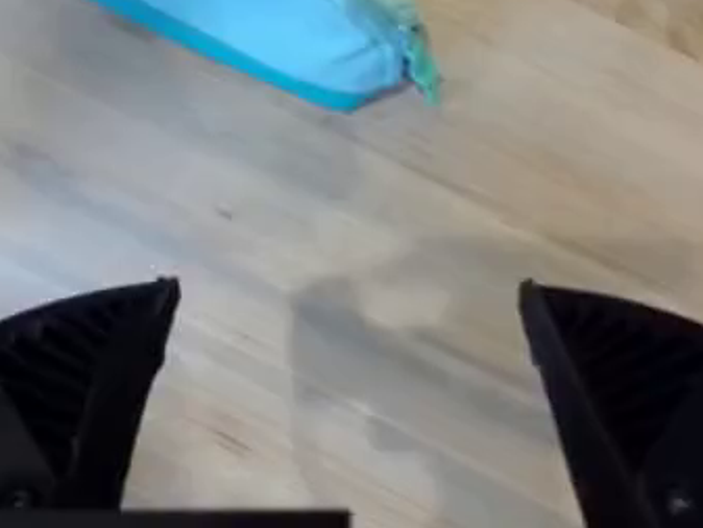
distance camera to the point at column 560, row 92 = 0.46 metres
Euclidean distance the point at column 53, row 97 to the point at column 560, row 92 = 0.32 metres
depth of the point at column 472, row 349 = 0.47 metres
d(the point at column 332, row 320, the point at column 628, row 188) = 0.20 metres
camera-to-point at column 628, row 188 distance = 0.46 metres
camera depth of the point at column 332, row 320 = 0.47 metres
